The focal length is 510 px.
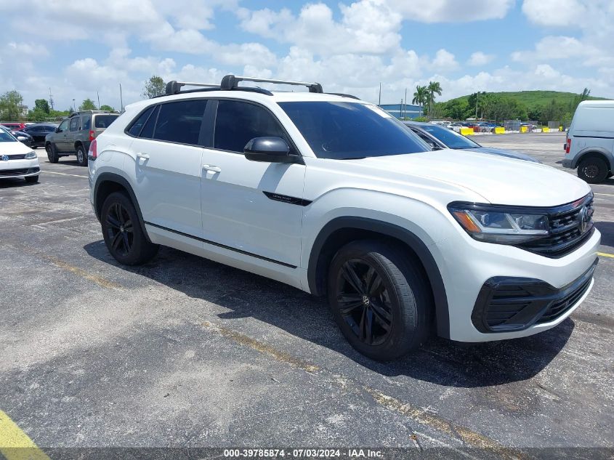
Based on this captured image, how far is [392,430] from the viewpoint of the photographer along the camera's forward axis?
2.65m

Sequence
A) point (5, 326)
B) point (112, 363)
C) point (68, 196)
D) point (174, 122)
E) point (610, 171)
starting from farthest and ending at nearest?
point (610, 171), point (68, 196), point (174, 122), point (5, 326), point (112, 363)

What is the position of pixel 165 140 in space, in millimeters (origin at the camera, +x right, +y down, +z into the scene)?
(-1316, -830, 4719)

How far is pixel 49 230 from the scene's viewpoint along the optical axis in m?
7.32

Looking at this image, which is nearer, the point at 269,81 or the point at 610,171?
the point at 269,81

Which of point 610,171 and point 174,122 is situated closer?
point 174,122

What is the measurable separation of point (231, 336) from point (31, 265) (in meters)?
3.10

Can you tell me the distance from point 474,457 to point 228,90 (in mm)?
3421

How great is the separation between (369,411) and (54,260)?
14.5 ft

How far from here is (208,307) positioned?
4340 millimetres

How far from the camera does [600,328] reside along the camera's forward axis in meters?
3.92

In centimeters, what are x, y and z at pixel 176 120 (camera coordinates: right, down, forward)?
(-121, -102, 471)

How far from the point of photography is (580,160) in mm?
13281

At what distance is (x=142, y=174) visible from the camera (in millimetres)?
4805

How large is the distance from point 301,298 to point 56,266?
289 centimetres

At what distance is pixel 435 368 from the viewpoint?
3.30m

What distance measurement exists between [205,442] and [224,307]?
72.0 inches

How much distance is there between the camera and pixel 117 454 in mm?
2480

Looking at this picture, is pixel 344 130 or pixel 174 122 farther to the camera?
pixel 174 122

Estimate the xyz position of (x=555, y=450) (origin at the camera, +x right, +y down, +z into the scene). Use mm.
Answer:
(1226, 1090, 2506)

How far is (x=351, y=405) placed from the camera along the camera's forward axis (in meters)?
2.88

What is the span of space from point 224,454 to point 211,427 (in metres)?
0.23

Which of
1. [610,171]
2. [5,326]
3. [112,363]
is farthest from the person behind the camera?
[610,171]
